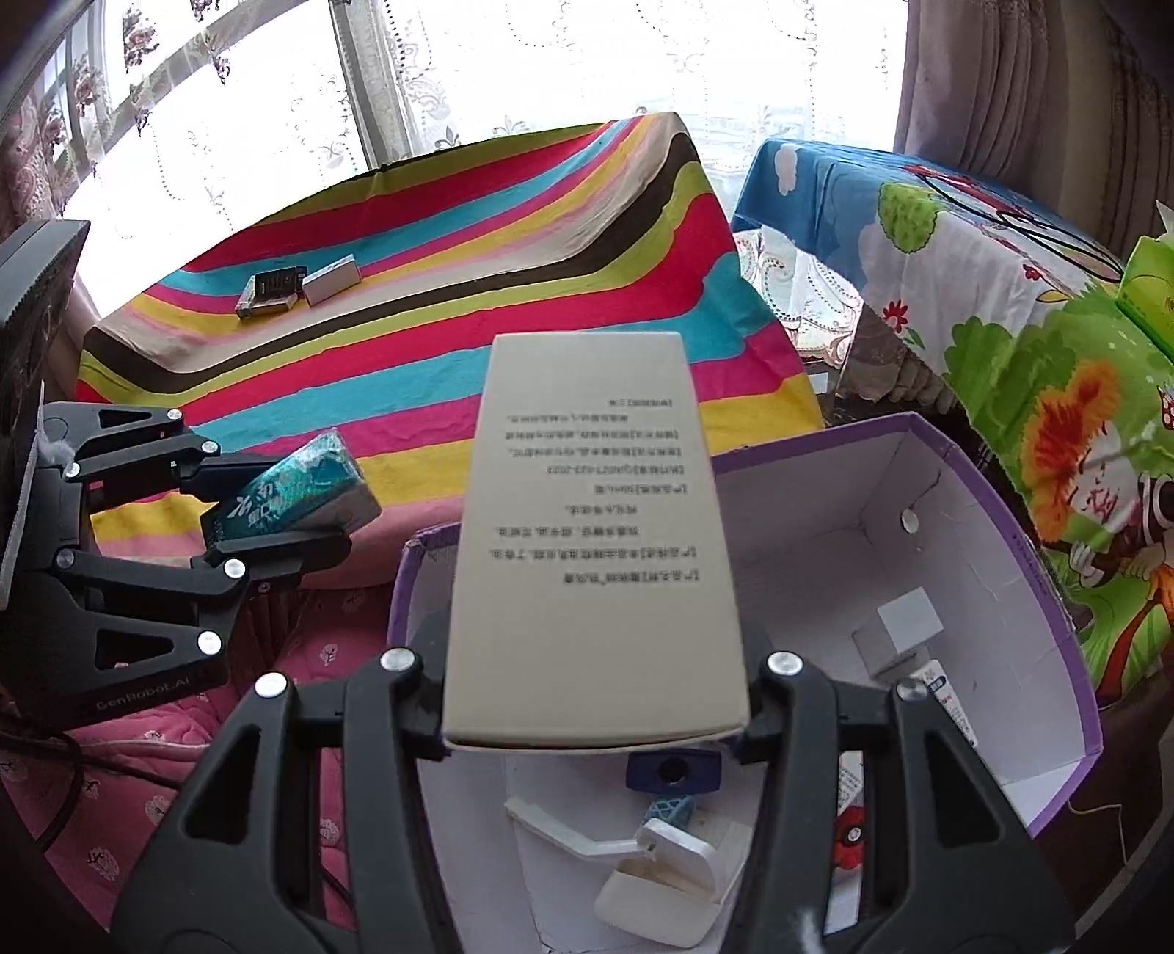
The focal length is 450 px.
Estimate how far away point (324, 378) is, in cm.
36.2
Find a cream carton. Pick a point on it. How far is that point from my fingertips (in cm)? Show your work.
Where the fingertips would meet: pixel (594, 587), depth ≈ 12.9 cm
Cream carton: pixel (595, 544), depth ≈ 8.5 cm
Forward = object depth - fingertip depth = 8.5 - 12.9 = -4.4 cm
Right of the fingertips ≈ 0.0 cm
Down from the fingertips ≈ -2.1 cm
Straight-line distance = √(forward² + right² + down²) = √((-4.4)² + 0.0² + (-2.1)²) = 4.9 cm
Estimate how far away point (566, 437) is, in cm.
10.0
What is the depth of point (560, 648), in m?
0.073
